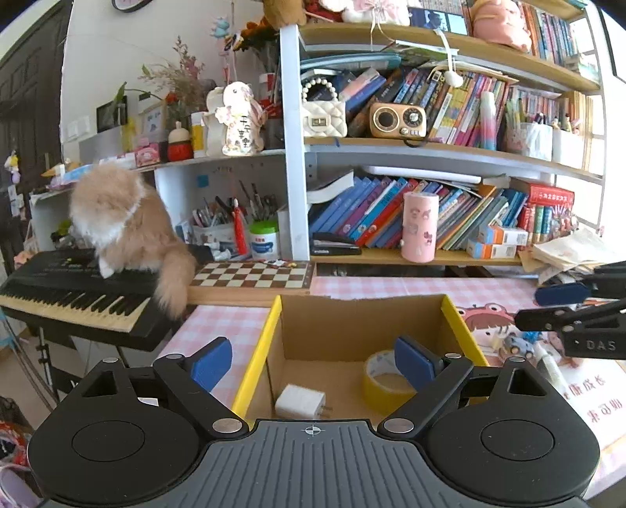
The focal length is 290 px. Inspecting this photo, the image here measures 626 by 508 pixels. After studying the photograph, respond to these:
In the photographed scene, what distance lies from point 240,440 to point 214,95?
2.202ft

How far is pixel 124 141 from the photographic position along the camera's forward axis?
0.844 m

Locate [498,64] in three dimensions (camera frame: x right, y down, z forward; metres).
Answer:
(0.479, -0.533, 0.504)

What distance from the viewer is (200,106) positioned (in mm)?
679

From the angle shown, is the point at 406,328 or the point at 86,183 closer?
the point at 406,328

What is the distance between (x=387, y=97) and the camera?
606 millimetres

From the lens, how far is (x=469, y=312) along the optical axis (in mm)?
532

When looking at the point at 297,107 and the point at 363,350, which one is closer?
the point at 363,350

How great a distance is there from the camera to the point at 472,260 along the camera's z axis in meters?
0.690

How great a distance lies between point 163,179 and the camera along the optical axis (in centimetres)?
74.4

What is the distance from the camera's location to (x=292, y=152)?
60.7cm

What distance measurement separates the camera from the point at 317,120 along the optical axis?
0.592 meters

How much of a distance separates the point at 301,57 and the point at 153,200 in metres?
0.521

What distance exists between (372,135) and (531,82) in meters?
0.535

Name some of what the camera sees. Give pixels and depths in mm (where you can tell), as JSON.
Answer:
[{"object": "pink cylinder", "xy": [419, 227], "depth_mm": 645}, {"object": "crowded bookshelf", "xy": [430, 152]}, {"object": "small toy car", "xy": [517, 346], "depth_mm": 353}, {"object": "white charger plug", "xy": [301, 403], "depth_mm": 322}, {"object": "electric keyboard", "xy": [74, 297], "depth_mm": 578}, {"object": "open cardboard box", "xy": [352, 332], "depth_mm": 403}]

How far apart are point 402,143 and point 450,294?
0.356m

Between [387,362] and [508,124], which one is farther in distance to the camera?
[508,124]

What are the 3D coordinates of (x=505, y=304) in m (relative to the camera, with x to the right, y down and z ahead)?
(0.424, 0.080, 0.546)
